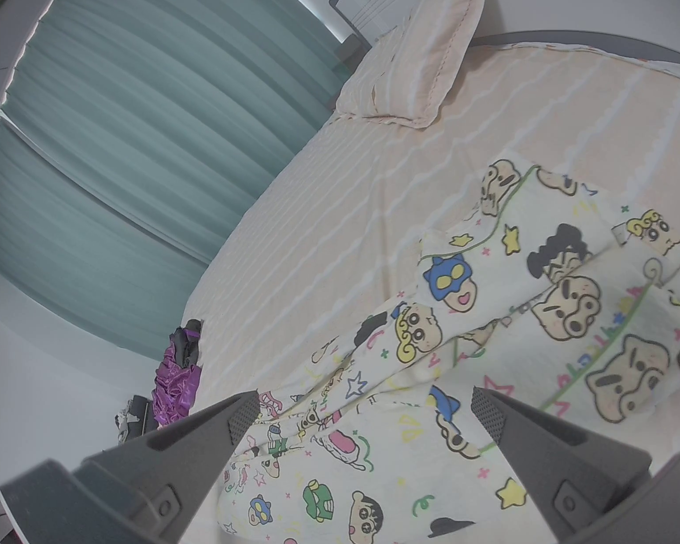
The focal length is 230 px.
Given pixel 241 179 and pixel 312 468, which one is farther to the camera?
pixel 241 179

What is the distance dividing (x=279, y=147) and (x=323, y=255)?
128.2 centimetres

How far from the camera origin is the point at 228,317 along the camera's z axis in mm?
606

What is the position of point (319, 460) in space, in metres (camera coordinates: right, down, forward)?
(-0.024, 0.186, 0.184)

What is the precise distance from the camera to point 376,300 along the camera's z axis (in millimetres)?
250

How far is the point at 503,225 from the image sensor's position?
0.15 meters

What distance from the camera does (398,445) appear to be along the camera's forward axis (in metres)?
0.14

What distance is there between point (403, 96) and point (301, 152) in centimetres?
78.7

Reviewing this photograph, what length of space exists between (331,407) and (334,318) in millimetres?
112

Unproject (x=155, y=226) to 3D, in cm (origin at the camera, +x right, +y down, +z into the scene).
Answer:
(-131.3, -33.2, 136.4)

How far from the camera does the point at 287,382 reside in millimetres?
273

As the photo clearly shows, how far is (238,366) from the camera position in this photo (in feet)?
1.39

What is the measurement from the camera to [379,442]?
15.4cm

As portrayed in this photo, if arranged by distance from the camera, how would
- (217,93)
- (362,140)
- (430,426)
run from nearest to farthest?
(430,426)
(362,140)
(217,93)

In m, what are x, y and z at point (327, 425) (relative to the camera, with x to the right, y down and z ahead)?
(-0.015, 0.153, 0.201)

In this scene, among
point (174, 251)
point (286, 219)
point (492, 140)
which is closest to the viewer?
point (492, 140)

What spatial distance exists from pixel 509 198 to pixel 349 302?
0.674ft

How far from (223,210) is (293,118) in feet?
2.50

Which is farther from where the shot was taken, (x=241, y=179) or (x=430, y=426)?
(x=241, y=179)

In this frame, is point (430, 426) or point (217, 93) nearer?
point (430, 426)

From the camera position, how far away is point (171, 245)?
4.880 feet

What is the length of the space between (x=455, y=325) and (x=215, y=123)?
161.0 centimetres

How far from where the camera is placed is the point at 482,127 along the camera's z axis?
260 mm
